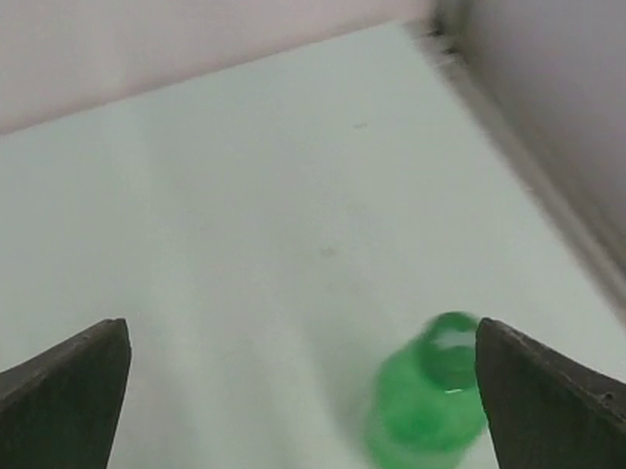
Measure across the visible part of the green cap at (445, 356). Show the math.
Physical size: about 3.2 cm
Opposite edges: (445, 388), (447, 313)
Apparent size = sqrt((447 - 445)^2 + (388 - 313)^2) = 75 px
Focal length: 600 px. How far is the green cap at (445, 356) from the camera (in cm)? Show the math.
Distance = focal length * physical size / apparent size = 600 * 3.2 / 75 = 25.6 cm
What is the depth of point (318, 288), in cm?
45.1
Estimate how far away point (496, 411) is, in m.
0.135
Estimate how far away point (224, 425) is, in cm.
40.0
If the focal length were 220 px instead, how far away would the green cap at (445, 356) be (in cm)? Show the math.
Distance = focal length * physical size / apparent size = 220 * 3.2 / 75 = 9.4 cm
